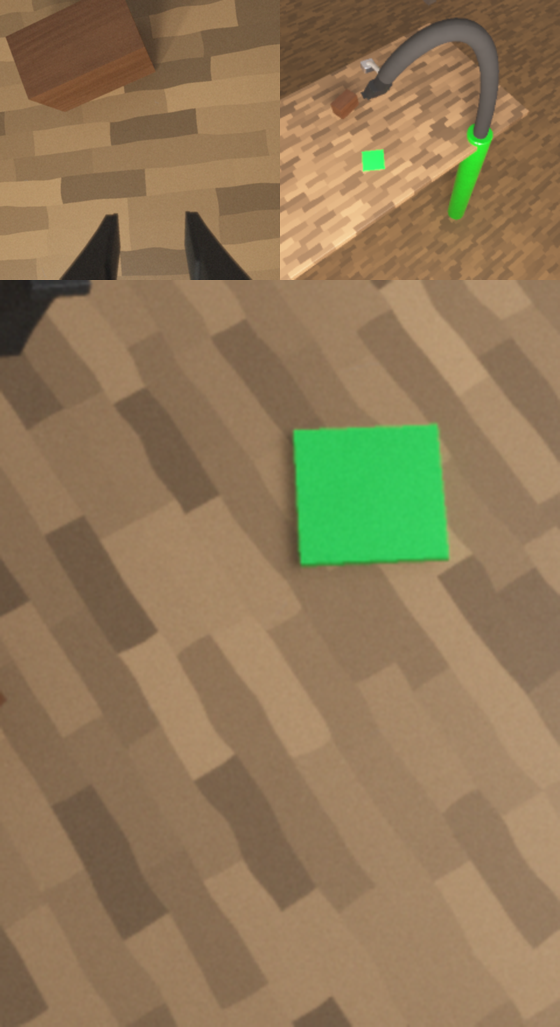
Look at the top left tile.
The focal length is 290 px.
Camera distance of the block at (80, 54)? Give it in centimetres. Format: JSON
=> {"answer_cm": 19.5}
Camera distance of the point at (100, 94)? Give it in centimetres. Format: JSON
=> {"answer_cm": 24.4}
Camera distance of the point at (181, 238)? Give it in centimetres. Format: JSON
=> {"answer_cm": 23.1}
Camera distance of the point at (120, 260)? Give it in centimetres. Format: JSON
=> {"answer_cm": 23.9}
